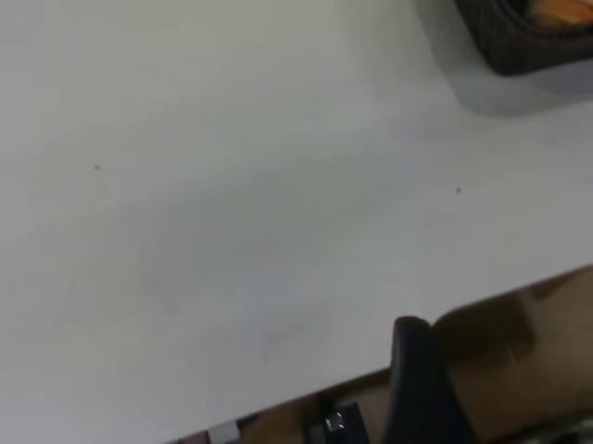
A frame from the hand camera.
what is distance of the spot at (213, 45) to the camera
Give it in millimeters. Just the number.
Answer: 511
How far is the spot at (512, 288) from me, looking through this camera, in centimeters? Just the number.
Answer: 43
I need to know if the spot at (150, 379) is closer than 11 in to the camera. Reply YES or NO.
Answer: NO.
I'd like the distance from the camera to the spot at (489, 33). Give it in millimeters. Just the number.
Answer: 442
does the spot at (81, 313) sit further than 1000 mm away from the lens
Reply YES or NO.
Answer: NO.
